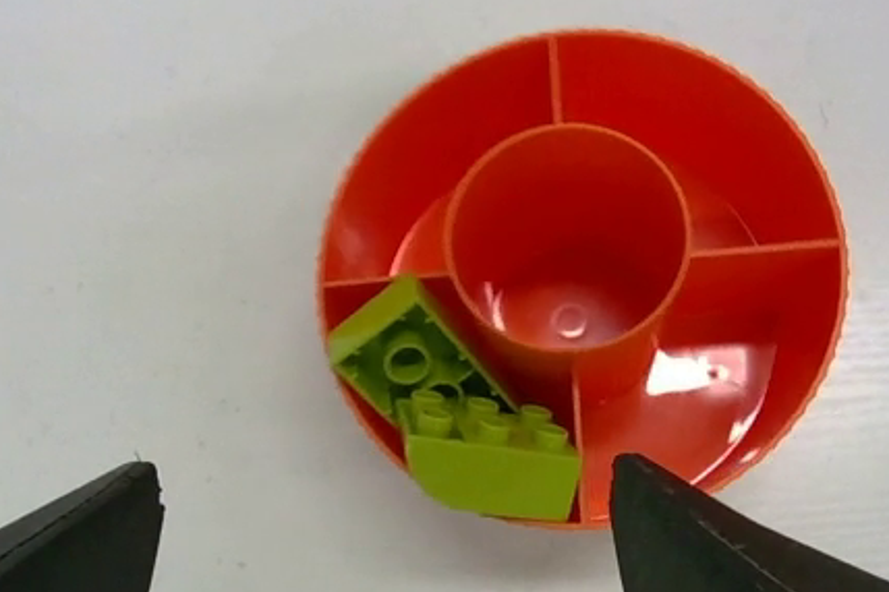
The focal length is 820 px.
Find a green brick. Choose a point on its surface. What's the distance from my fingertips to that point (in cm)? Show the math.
Where the fingertips would meet: at (383, 476), depth ≈ 14.9 cm
Green brick: at (392, 348), depth ≈ 22.8 cm
Forward = object depth - fingertip depth = 22.8 - 14.9 = 7.9 cm
Right of the fingertips ≈ 0.0 cm
Down from the fingertips ≈ -2.5 cm
Distance = sqrt(forward^2 + right^2 + down^2) = sqrt(7.9^2 + 0.0^2 + (-2.5)^2) = 8.3 cm
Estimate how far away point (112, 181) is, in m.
0.380
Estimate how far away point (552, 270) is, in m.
0.302
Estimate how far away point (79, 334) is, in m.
0.368
